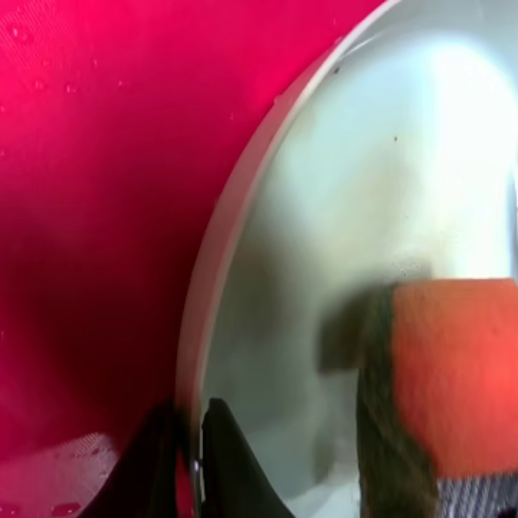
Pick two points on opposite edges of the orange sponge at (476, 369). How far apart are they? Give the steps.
True span ~ 4.2 cm
Edge pixels: (474, 281), (480, 473)
Span in pixels = sqrt((480 - 474)**2 + (473 - 281)**2) = 192 px
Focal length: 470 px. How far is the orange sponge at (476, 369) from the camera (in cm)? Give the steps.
Distance from the camera = focal length * true span / span in pixels = 470 * 4.2 / 192 = 10.3 cm
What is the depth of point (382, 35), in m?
0.116
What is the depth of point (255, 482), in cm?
6.3
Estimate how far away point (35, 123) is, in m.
0.080
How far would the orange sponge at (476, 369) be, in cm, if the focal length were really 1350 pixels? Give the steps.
Distance from the camera = focal length * true span / span in pixels = 1350 * 4.2 / 192 = 29.5 cm
